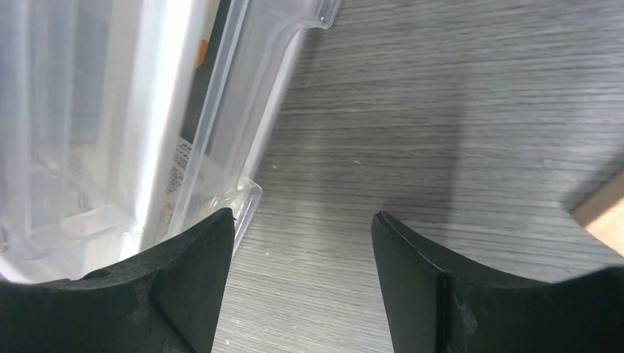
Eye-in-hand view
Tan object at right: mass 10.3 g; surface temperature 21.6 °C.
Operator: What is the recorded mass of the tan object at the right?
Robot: The recorded mass of the tan object is 10.3 g.
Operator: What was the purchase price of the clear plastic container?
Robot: The price of the container cannot be determined from the photo.
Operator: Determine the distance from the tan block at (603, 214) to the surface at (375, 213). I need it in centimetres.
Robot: ~8 cm
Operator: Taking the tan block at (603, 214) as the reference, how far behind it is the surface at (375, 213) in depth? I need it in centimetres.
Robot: ~5 cm
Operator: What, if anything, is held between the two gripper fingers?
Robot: Nothing is held between the two gripper fingers.
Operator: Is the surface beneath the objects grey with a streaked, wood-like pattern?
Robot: Yes, it is.
